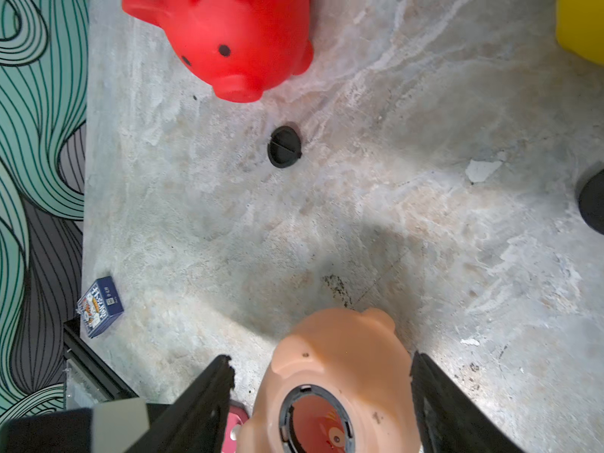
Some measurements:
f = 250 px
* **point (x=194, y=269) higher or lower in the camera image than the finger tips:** higher
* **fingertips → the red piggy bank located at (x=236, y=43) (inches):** 7.1
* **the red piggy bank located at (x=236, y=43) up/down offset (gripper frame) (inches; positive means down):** -4.4
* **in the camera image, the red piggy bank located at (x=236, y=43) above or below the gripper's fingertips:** above
